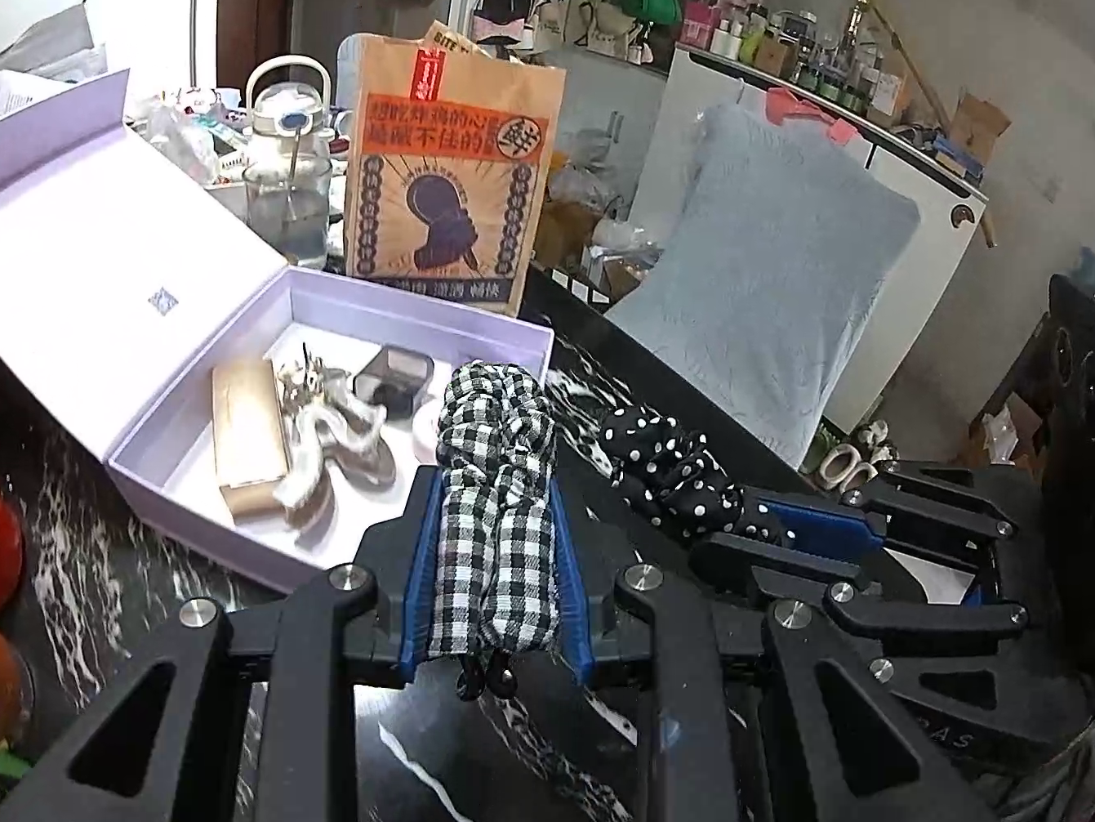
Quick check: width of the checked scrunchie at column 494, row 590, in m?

0.024 m

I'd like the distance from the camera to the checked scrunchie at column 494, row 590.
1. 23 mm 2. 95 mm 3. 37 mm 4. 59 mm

2

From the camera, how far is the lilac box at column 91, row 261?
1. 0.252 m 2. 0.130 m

1

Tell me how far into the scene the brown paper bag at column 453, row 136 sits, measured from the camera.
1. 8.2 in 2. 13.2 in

2

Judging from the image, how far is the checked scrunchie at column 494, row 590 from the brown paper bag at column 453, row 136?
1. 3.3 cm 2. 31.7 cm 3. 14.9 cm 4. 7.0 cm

2

